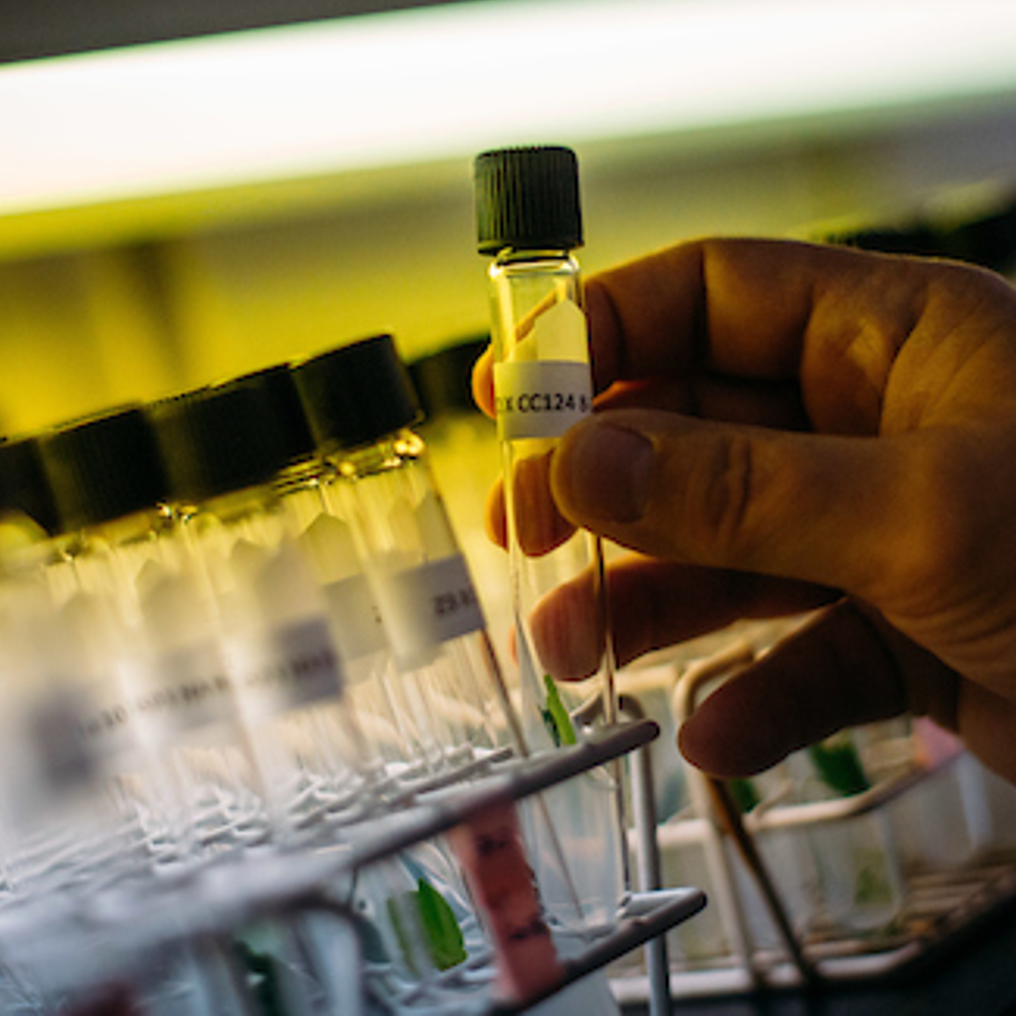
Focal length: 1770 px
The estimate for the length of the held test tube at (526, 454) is 14 centimeters.
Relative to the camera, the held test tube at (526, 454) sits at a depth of 31 centimeters.
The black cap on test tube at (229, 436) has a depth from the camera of 29 centimeters.
